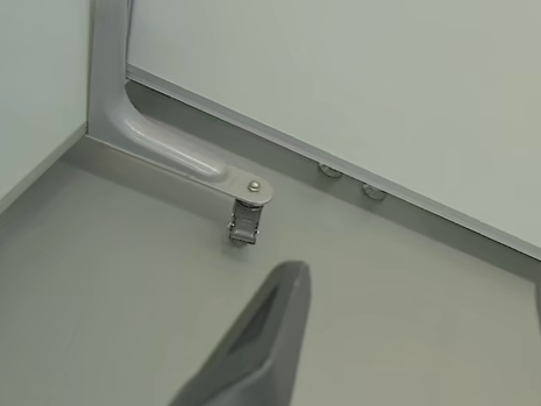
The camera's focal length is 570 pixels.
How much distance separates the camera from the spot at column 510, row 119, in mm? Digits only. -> 651
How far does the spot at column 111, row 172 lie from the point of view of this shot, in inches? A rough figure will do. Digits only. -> 30
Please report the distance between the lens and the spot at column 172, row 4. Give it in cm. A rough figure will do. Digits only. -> 71
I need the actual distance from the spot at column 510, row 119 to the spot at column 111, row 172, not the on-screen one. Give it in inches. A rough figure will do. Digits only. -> 19
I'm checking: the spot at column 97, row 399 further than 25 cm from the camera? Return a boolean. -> true
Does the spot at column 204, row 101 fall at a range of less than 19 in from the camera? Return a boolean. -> false
